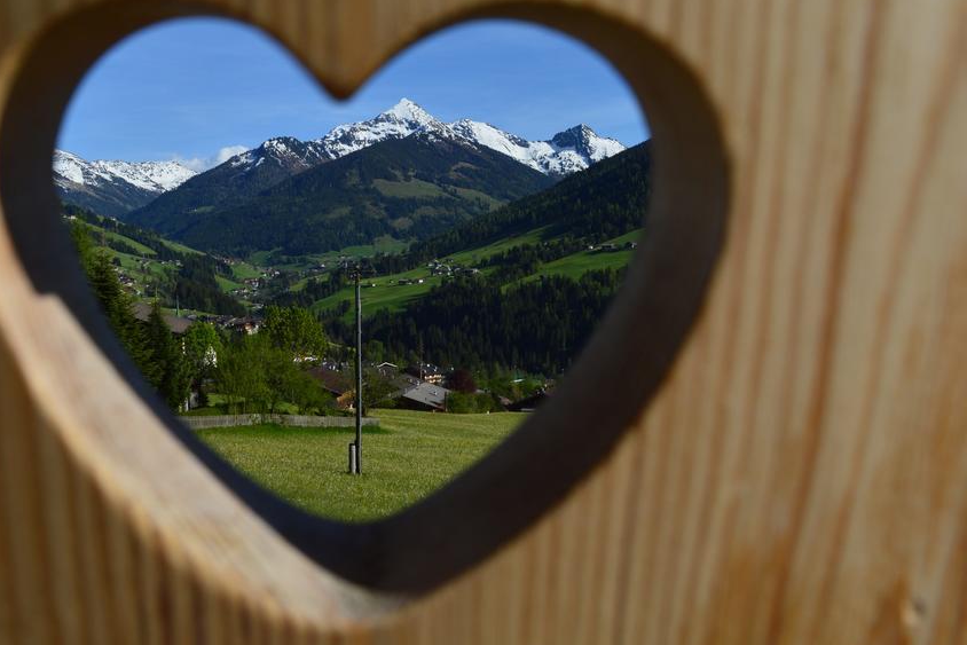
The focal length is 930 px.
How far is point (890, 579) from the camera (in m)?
0.14
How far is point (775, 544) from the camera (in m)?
0.14
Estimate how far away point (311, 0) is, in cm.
14.0
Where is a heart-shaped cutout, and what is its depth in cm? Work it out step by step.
Pixel: (542, 437)
Edges: (15, 243), (666, 366)
Span in pixels = sqrt((666 - 15)^2 + (366 - 243)^2) = 663 px
True span: about 10.0 cm
Distance = focal length * true span / span in pixels = 930 * 10.0 / 663 = 14.0 cm
